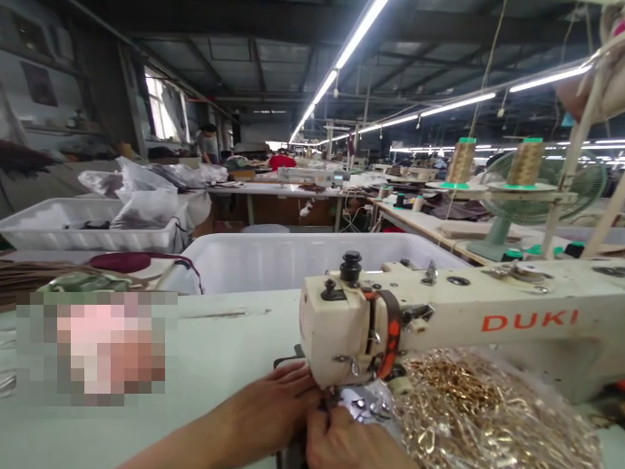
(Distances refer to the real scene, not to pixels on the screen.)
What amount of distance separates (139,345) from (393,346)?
0.31 meters

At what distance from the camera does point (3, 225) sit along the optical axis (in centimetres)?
136.7

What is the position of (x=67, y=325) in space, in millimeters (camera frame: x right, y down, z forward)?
(-234, 117, 293)

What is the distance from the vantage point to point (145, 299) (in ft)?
1.14

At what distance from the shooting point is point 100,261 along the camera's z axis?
0.80 meters

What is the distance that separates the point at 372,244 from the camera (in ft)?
4.33

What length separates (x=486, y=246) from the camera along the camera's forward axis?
1.00m

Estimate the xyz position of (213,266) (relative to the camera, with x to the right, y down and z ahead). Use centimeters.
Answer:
(-39.7, 17.0, 118.8)

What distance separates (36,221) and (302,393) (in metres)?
1.82

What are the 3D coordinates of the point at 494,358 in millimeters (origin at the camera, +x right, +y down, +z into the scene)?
(252, 228, 367)

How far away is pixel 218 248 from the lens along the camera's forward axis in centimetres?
117.7

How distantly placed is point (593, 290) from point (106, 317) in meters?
0.50

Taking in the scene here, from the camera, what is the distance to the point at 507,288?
25.1 centimetres

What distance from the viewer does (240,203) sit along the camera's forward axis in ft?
8.97

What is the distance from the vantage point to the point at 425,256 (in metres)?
1.13

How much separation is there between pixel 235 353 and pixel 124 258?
0.59 metres
